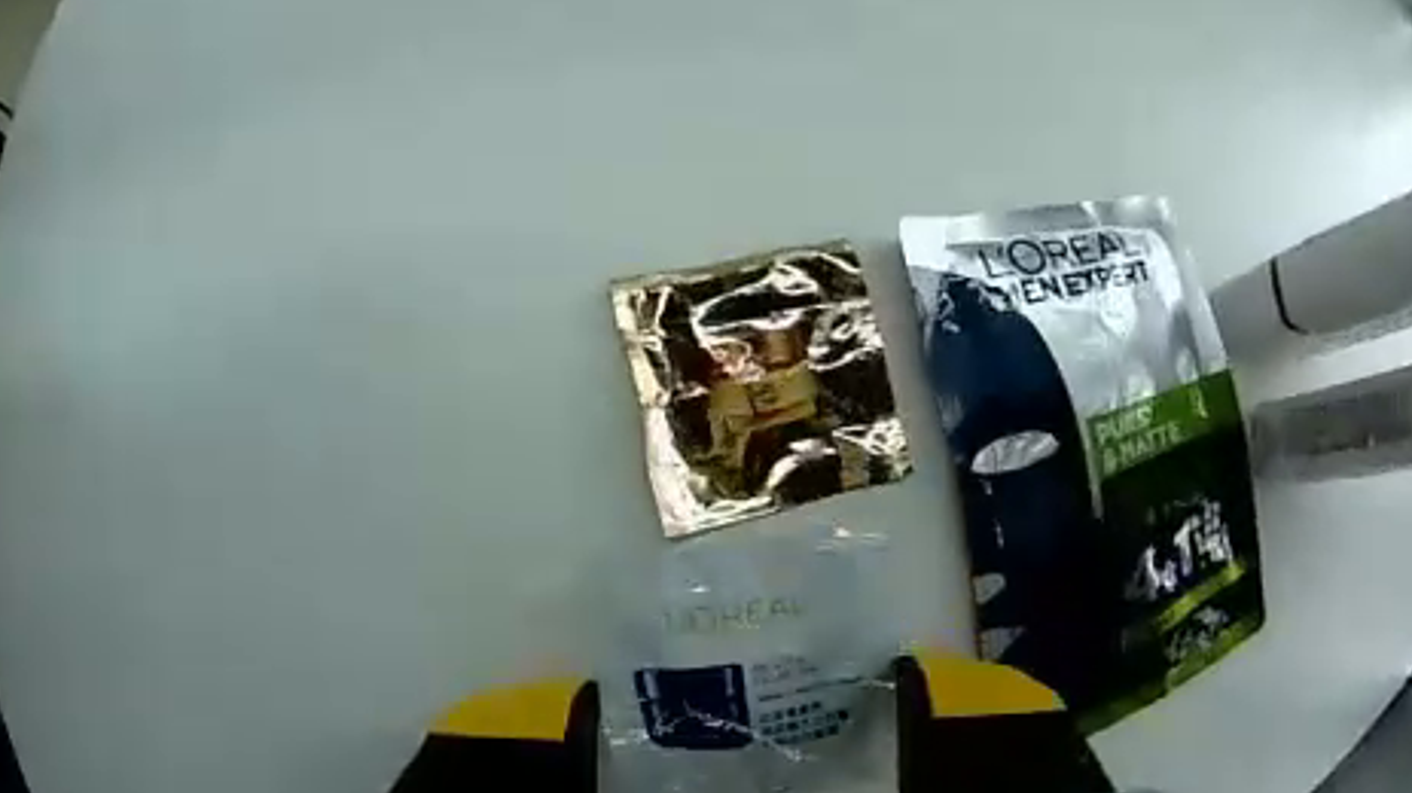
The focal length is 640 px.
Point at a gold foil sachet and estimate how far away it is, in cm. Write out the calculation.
Pixel: (754, 355)
Opposite edges: (732, 264), (788, 504)
Apparent size = √((788 − 732)² + (504 − 264)²) = 246 px
Physical size ≈ 6.1 cm
Depth = focal length × physical size / apparent size = 640 × 6.1 / 246 = 15.9 cm
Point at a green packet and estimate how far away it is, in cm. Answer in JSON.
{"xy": [1081, 373], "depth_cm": 16.0}
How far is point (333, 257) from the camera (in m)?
0.15
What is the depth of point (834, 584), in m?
0.13
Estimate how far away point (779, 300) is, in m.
0.16
